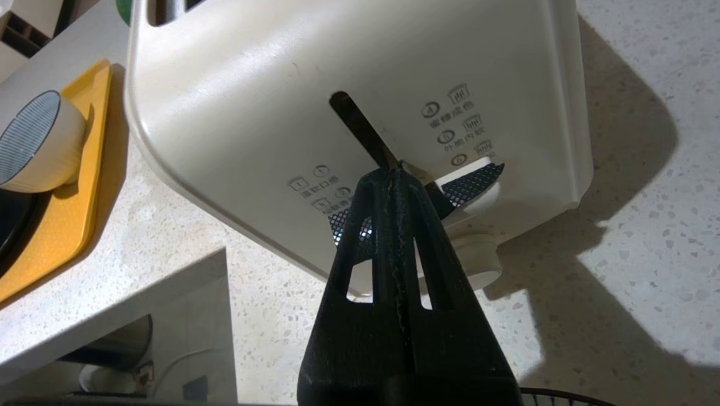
the depth at the spot at pixel x=389, y=41, in centimetres? Answer: 9.0
Which is at less depth: the lever at x=486, y=198 or the spot at pixel x=0, y=229? Answer: lever at x=486, y=198
How far does the spot at pixel x=277, y=163 sit from the lever at x=486, y=198, in centimetres? Answer: 8.0
Compared with the spot at pixel x=444, y=206, is the spot at pixel x=115, y=27 closer to the camera? Answer: No.
Could you work out the distance between the spot at pixel x=458, y=149 and the spot at pixel x=389, y=41, in centimetres? Answer: 4.4
